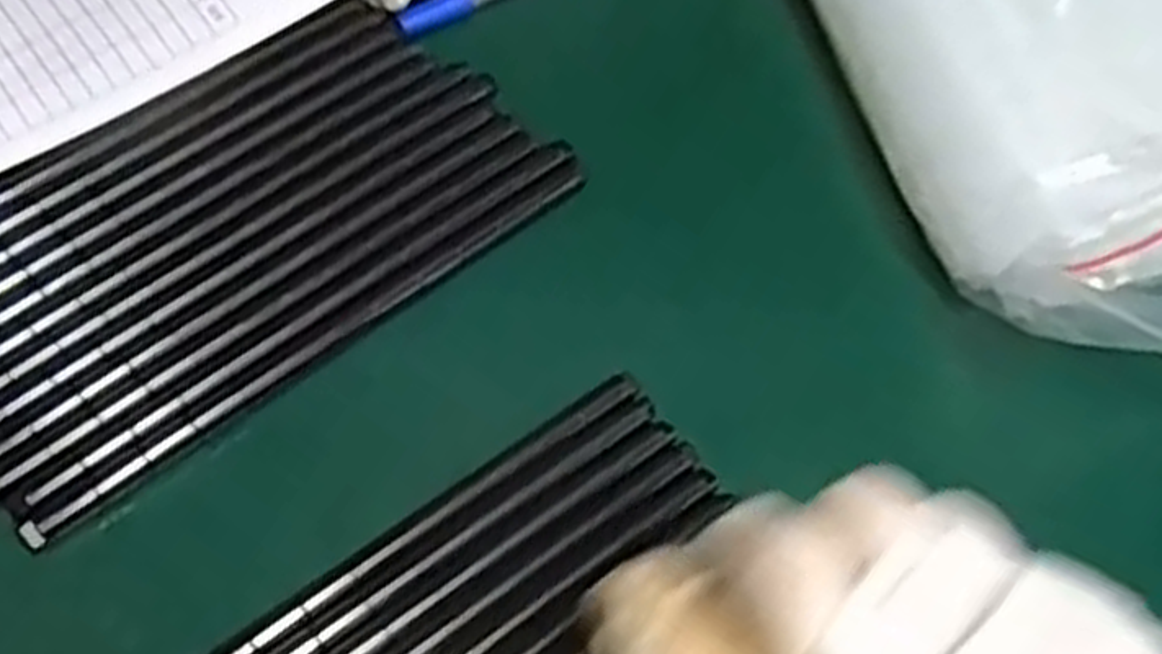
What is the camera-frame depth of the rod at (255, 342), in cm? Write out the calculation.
Edges: (6, 511), (561, 143)
True size across the view: about 17.0 cm
Apparent size = sqrt((561 - 6)^2 + (511 - 143)^2) = 666 px
Focal length: about 1280 px
Distance = focal length * true size / apparent size = 1280 * 17.0 / 666 = 32.7 cm
